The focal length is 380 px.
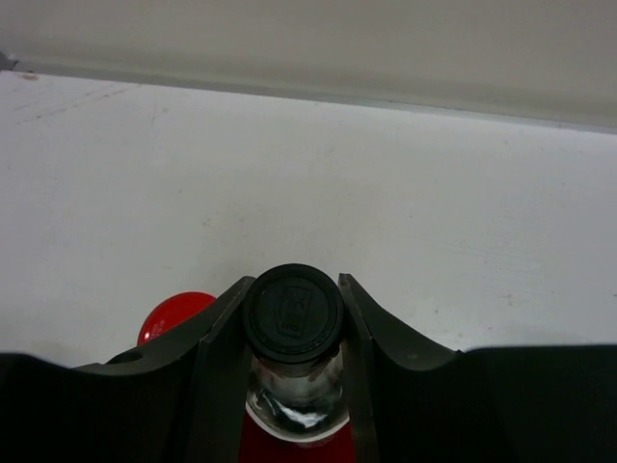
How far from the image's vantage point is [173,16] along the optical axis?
0.492 metres

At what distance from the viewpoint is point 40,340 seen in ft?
1.285

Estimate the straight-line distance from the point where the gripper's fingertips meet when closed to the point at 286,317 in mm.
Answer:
35

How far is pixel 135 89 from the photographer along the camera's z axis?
1.826ft

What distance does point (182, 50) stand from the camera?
1.779 feet

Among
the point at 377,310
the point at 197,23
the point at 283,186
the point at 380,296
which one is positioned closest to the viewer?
the point at 377,310

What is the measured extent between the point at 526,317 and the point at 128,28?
2.030 feet

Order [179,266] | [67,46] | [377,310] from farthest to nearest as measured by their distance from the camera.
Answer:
1. [67,46]
2. [179,266]
3. [377,310]

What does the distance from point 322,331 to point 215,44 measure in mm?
520

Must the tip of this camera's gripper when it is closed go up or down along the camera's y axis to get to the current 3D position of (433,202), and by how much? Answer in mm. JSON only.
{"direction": "up", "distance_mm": 57}

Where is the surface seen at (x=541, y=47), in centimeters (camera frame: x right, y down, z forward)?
(25.9, -20.9, 41.9)

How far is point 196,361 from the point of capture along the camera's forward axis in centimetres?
7.3

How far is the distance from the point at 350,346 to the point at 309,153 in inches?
15.89

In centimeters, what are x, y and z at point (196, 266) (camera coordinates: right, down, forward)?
(-12.6, 3.5, 42.0)

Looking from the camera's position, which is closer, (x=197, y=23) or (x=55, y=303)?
(x=55, y=303)

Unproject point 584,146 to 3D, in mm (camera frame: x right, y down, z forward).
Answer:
(342, -111, 467)

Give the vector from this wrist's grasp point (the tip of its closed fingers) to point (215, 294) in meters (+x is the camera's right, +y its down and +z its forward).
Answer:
(-0.096, 0.044, 0.255)

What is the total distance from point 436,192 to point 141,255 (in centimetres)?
34.9

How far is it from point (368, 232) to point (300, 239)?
77 mm

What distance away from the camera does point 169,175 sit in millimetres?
480

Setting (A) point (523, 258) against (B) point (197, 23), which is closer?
(A) point (523, 258)

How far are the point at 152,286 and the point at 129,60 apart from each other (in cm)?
38.1

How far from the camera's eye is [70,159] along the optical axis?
50.1 centimetres

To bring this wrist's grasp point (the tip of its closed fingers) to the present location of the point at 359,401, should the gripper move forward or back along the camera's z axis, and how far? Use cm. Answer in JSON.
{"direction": "back", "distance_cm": 6.3}

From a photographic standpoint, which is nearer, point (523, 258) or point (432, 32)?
point (523, 258)

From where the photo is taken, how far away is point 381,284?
1.311 feet

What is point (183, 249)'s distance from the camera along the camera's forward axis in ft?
1.414
